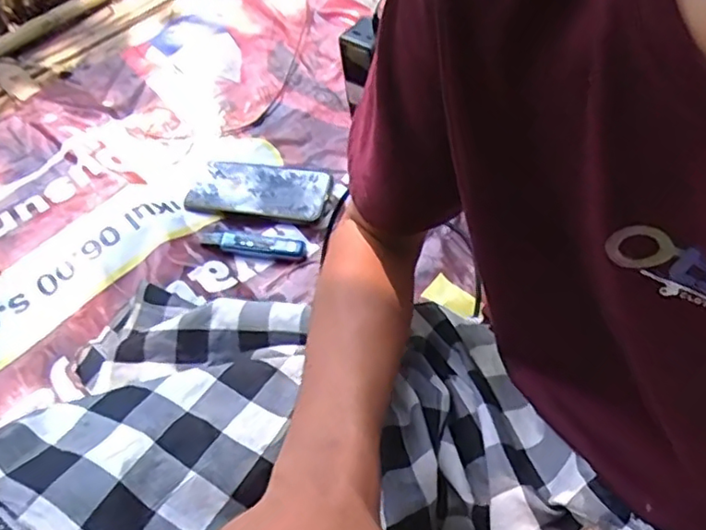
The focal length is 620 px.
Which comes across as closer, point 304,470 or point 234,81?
point 304,470

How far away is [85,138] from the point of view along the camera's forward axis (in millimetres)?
794

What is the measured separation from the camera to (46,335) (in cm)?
65.9

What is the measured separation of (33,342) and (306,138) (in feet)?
1.298

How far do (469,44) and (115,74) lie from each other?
0.749 metres

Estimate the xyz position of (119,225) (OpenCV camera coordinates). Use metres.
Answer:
(-0.268, -0.045, 0.708)

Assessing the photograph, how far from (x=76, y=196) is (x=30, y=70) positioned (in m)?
0.287

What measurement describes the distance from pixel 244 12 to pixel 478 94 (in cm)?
75.5

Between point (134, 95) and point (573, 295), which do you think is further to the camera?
point (134, 95)

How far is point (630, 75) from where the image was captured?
0.740 feet

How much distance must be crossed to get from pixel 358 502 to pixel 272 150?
0.575 m

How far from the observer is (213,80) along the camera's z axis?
2.814ft

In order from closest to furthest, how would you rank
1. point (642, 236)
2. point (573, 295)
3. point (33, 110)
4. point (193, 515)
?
point (642, 236) < point (573, 295) < point (193, 515) < point (33, 110)

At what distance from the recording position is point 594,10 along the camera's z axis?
0.228m

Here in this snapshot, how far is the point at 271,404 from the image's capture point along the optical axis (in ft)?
1.373

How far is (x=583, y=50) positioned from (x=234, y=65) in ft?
2.357

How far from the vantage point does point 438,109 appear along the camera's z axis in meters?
0.299

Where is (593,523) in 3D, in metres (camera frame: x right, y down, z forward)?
(0.134, 0.143, 0.342)

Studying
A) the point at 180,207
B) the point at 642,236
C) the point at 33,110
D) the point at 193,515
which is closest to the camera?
the point at 642,236

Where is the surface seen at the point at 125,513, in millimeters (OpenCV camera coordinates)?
(-130, 143, 354)

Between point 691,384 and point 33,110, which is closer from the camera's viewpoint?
point 691,384

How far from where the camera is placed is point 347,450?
29.9 centimetres

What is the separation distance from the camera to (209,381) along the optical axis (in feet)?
1.387
